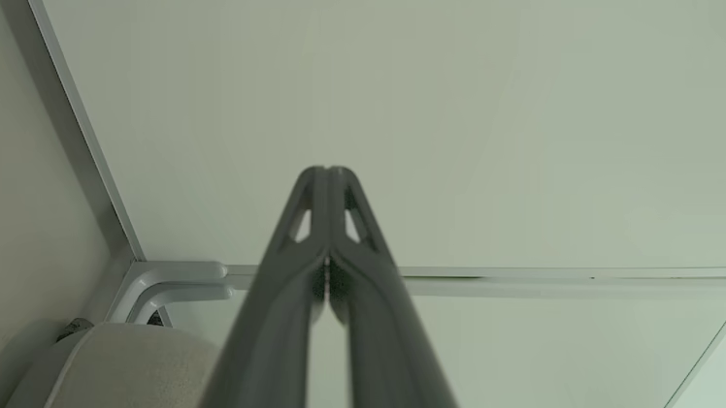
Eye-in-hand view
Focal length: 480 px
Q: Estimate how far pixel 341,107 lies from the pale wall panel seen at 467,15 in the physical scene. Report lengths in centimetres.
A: My estimate is 21 centimeters.
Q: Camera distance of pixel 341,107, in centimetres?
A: 68 centimeters from the camera.
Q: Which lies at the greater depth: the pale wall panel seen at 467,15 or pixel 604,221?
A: pixel 604,221
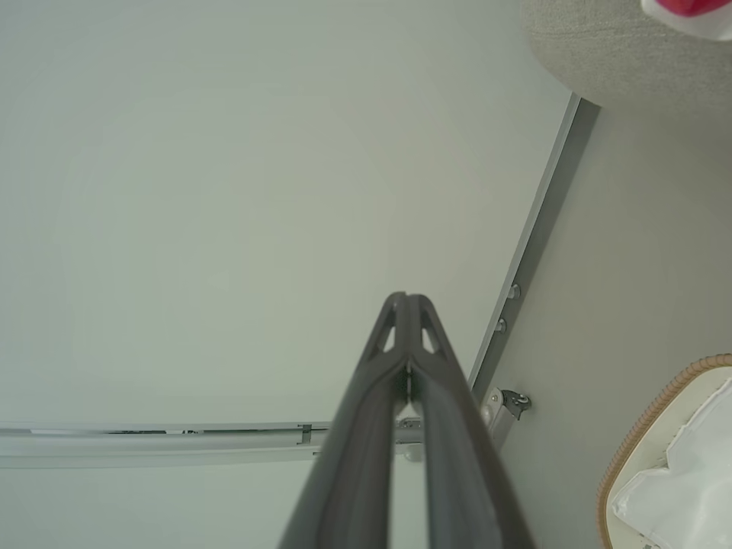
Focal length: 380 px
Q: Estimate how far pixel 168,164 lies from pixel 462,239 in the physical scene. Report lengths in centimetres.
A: My estimate is 54 centimeters.
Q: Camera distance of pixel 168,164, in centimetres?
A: 60 centimeters from the camera.
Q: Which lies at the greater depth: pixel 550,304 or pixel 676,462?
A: pixel 550,304
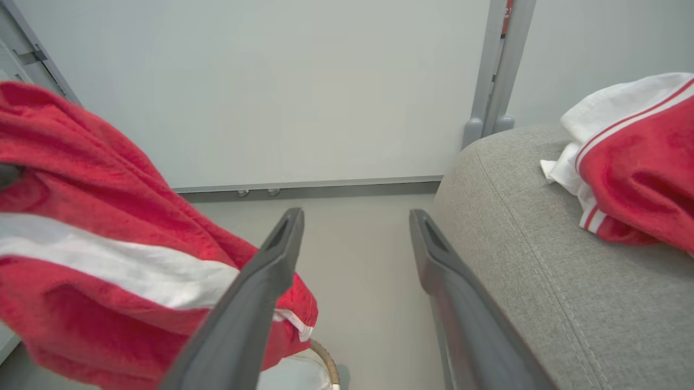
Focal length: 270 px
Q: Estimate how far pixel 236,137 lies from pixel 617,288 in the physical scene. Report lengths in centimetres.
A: My estimate is 74 centimeters.
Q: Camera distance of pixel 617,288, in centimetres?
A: 19 centimeters from the camera.
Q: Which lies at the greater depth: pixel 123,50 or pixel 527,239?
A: pixel 123,50
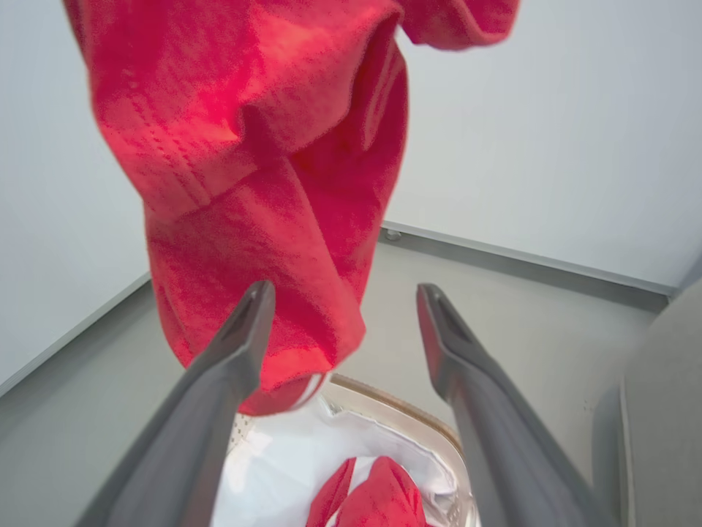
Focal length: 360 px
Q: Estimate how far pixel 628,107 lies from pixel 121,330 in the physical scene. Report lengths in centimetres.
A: My estimate is 101 centimeters.
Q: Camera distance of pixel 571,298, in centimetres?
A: 77 centimeters from the camera.
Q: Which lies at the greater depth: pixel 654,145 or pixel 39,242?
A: pixel 39,242
